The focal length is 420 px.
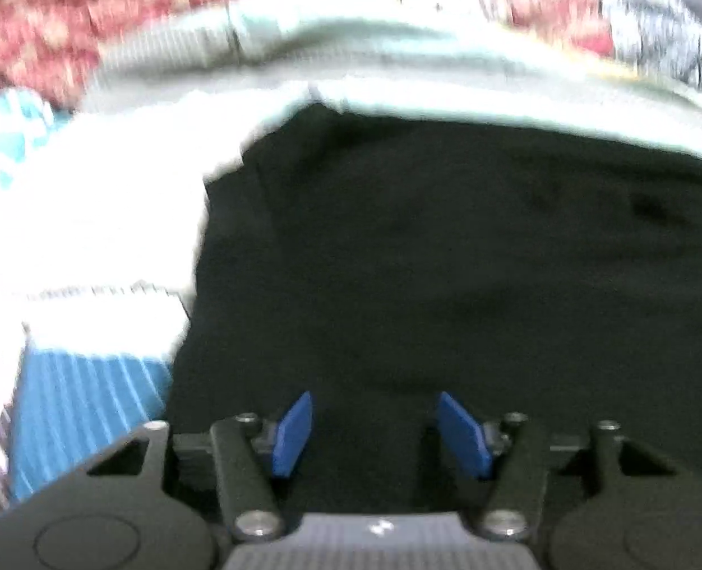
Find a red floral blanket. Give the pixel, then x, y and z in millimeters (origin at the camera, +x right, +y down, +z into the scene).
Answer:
(91, 11), at (-518, -536, 564)

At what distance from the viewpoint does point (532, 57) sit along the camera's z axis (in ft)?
1.733

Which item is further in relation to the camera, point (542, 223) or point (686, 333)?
point (542, 223)

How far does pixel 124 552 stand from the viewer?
47 mm

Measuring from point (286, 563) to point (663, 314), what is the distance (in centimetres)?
26.4

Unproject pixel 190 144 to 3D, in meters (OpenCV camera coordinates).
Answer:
(-0.182, -0.158, 0.427)

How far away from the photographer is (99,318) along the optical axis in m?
0.255

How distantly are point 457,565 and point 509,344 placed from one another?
173 mm

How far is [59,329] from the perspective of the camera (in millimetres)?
252

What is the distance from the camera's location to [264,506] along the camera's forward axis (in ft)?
0.205

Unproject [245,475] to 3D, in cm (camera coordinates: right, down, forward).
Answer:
(-2.1, 3.6, 7.3)

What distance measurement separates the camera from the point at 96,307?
263 mm

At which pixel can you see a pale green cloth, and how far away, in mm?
(427, 67), 548 mm

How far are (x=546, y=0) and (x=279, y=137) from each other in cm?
57.1

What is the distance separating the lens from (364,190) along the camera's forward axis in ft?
1.033

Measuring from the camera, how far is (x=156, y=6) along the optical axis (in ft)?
2.128

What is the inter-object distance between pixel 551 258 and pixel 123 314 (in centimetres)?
28.9

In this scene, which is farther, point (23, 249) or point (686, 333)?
point (23, 249)

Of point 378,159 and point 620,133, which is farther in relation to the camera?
point 620,133
